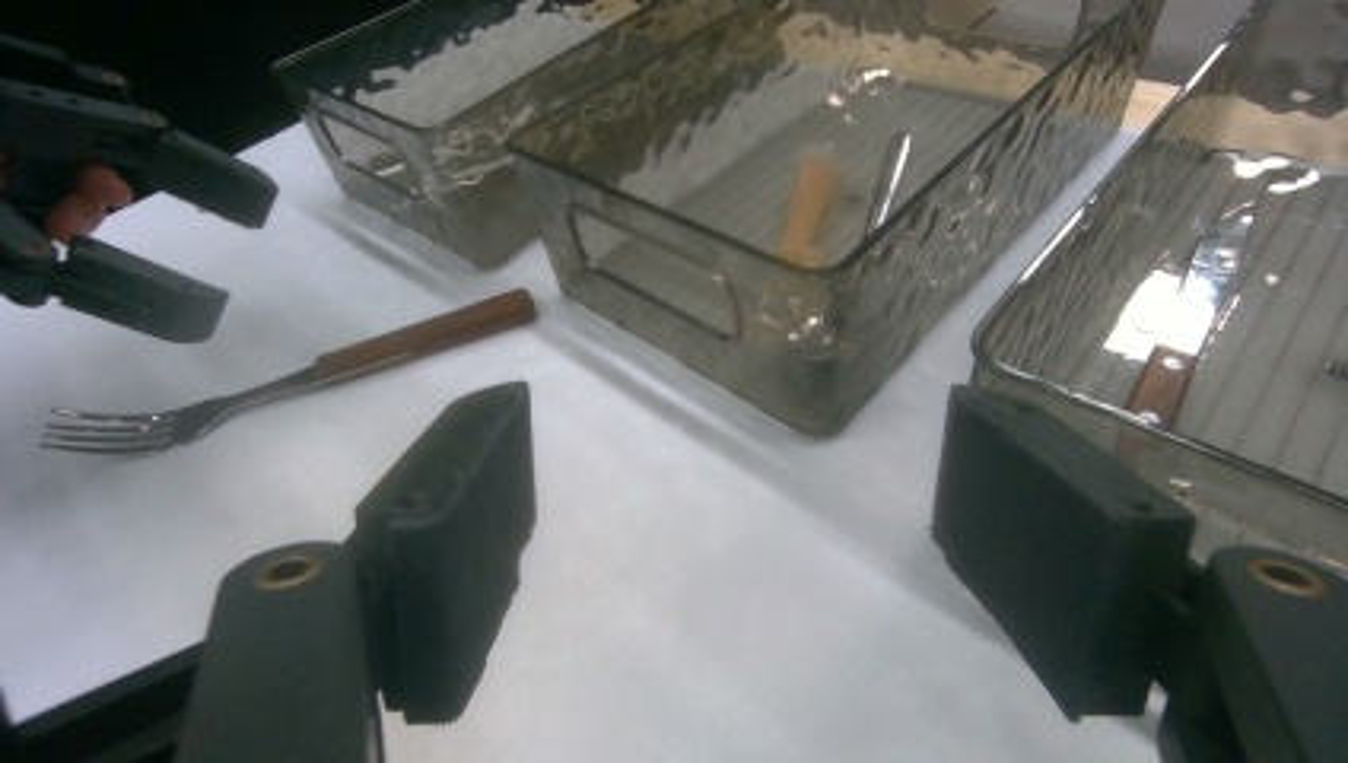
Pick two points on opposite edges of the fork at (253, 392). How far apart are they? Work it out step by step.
Actual span: about 21.8 cm
Endpoints: (46, 447), (532, 319)
Apparent span = sqrt((532 - 46)^2 + (447 - 319)^2) = 503 px
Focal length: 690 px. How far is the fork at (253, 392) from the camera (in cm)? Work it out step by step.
Depth = focal length * actual span / apparent span = 690 * 21.8 / 503 = 29.9 cm
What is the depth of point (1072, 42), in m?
0.339
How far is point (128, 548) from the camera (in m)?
0.256
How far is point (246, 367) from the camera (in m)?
0.318
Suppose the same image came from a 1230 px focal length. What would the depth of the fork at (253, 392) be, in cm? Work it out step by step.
Depth = focal length * actual span / apparent span = 1230 * 21.8 / 503 = 53.3 cm
